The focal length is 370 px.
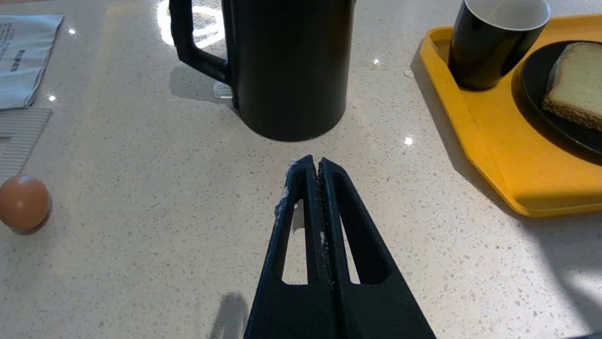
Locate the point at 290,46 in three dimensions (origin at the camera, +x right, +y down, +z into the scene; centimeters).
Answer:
(-1.0, -10.7, 32.7)

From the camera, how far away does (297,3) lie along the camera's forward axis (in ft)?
0.97

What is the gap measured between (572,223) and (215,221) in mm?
356

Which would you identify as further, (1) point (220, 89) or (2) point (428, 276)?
(1) point (220, 89)

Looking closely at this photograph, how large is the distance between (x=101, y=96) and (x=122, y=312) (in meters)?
0.28

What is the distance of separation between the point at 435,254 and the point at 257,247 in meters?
0.17

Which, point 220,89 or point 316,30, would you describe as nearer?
point 316,30

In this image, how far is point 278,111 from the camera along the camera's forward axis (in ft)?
1.28

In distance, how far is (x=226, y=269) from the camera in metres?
0.34

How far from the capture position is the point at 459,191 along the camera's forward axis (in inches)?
15.55

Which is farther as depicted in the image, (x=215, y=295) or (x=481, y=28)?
(x=481, y=28)

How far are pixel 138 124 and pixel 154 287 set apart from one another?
0.664ft

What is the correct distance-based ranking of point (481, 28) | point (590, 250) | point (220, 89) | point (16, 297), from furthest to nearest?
1. point (220, 89)
2. point (481, 28)
3. point (590, 250)
4. point (16, 297)

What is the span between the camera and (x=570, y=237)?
0.37 metres

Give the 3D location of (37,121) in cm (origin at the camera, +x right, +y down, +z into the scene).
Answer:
(-31.4, -5.7, 42.3)

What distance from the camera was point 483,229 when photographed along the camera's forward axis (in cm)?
37.0

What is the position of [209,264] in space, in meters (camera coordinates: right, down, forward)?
(-0.086, 0.089, 0.338)

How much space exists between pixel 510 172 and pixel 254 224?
0.920 ft

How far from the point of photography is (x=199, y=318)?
310mm

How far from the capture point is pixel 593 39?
1.798 feet

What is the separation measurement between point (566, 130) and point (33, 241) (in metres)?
0.57

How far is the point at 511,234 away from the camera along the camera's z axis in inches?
14.52

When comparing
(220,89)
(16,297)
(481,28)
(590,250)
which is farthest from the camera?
(220,89)
